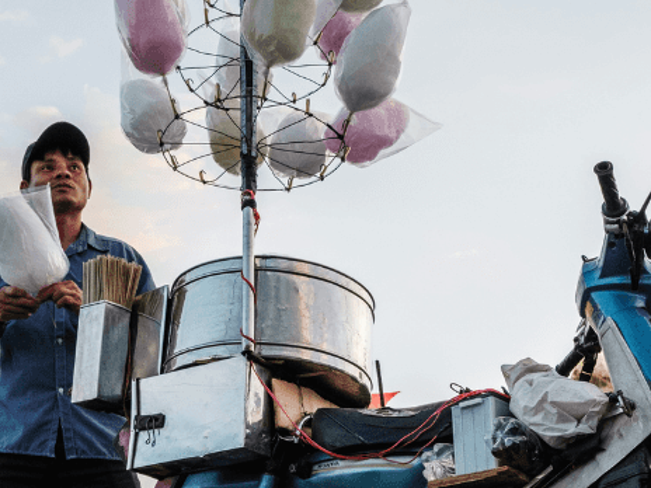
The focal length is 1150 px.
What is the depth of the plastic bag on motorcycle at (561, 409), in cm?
347.5
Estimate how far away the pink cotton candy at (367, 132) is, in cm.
502.3
